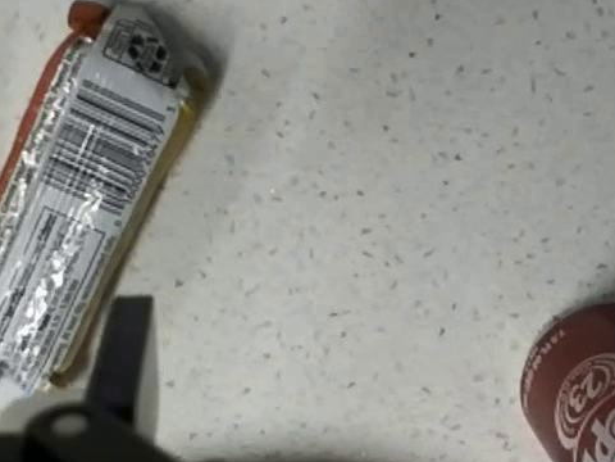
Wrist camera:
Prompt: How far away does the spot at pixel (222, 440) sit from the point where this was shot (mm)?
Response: It's 318 millimeters away.

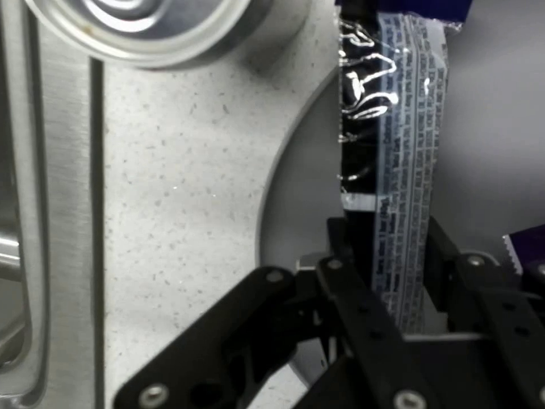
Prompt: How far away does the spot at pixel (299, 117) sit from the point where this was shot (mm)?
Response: It's 175 millimeters away.

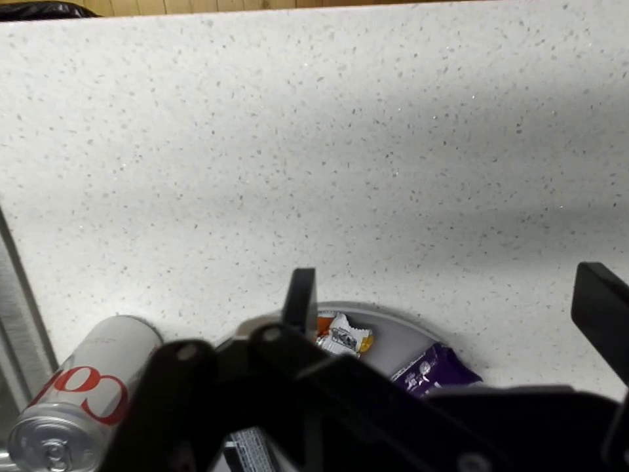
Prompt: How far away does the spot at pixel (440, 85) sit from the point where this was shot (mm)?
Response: It's 295 millimeters away.

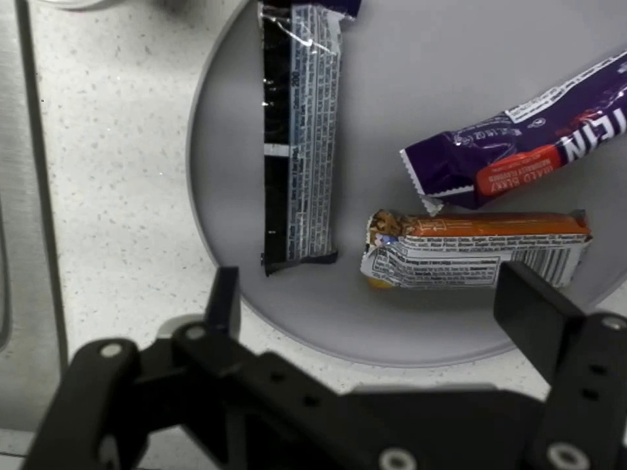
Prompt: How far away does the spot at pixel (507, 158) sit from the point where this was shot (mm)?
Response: It's 232 millimeters away.

